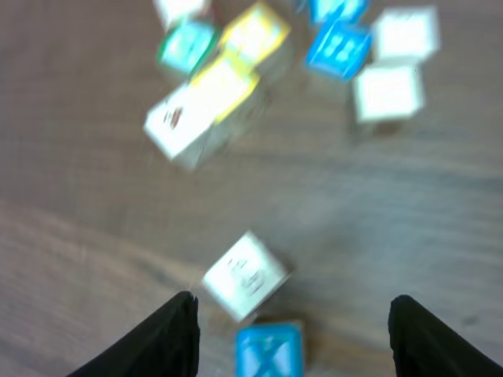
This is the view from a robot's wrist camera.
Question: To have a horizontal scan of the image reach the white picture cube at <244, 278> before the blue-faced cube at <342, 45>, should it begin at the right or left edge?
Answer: Left.

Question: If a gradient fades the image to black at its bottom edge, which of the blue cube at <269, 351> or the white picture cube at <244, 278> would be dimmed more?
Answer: The blue cube.

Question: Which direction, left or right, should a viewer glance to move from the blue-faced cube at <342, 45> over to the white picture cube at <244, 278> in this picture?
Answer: Left.

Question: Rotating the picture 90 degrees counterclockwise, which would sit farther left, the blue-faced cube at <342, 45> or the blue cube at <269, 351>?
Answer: The blue-faced cube.

